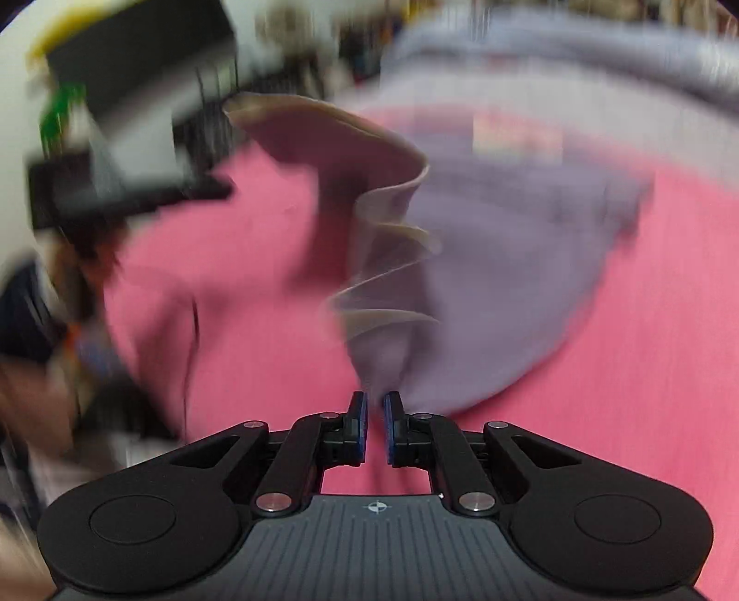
So how far away from us is the spot at pixel (x=217, y=156) in this picture?
a) 197.9 centimeters
b) 84.5 centimeters
c) 55.2 centimeters
d) 129.3 centimeters
d
How far are the spot at pixel (x=356, y=76) and the spot at pixel (x=601, y=283) from each other?
a) 279.0 centimeters
b) 186.8 centimeters
c) 416.7 centimeters
b
Looking at this photo, what's the depth of the spot at pixel (x=218, y=449)?
a) 14.6 centimeters
b) 7.7 centimeters
c) 27.5 centimeters
b
Calculate the distance from the spot at pixel (x=217, y=156) to the spot at pixel (x=218, y=449).
a) 157.2 centimeters
b) 246.9 centimeters
a
Find out if the spot at pixel (x=483, y=371) is farther than 46 centimeters from the camera
a) No
b) Yes
a
Which one is closer to the lens, the spot at pixel (x=277, y=539) or the spot at pixel (x=556, y=99), in this image?
a) the spot at pixel (x=556, y=99)
b) the spot at pixel (x=277, y=539)
b
What distance separates the spot at pixel (x=483, y=371) from the spot at pixel (x=277, y=539)?
a) 131.5 centimeters
b) 36.9 centimeters
c) 69.6 centimeters
d) 19.5 centimeters
d
